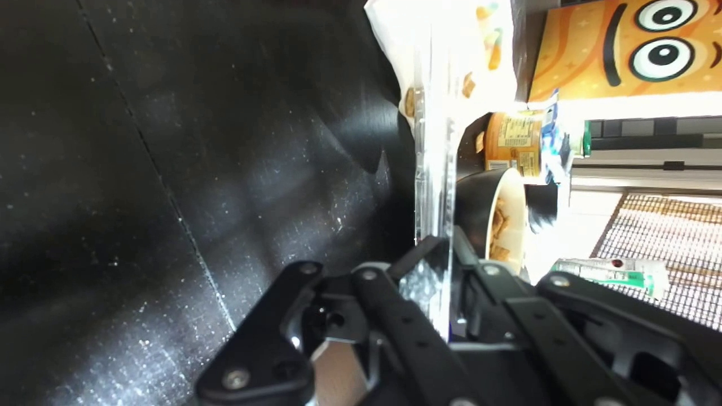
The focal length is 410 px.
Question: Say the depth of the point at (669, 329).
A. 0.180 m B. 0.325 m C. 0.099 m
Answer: C

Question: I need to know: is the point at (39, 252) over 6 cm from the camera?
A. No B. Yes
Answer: B

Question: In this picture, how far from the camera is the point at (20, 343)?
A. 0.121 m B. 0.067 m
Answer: A

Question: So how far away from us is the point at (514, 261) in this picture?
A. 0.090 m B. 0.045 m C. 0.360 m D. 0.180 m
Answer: C

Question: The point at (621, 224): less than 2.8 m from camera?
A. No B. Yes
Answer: B

